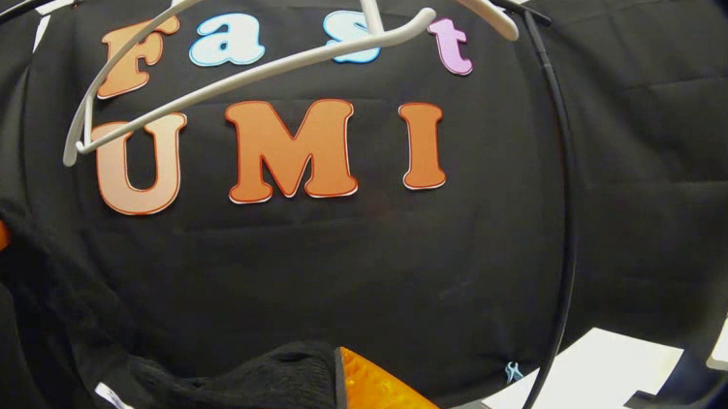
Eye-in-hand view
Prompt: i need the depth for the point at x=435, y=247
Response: From the lens, the point at x=435, y=247 is about 0.961m away.

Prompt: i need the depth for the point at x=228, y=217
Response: From the lens, the point at x=228, y=217 is about 0.762m away.

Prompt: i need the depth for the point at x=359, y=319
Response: From the lens, the point at x=359, y=319 is about 0.884m away.

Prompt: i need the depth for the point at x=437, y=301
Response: From the lens, the point at x=437, y=301 is about 0.968m away.

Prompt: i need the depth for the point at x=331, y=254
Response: From the lens, the point at x=331, y=254 is about 0.852m away.

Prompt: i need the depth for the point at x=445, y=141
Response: From the lens, the point at x=445, y=141 is about 0.991m away.

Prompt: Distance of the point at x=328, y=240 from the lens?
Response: The distance between the camera and the point at x=328, y=240 comes out to 0.848m.

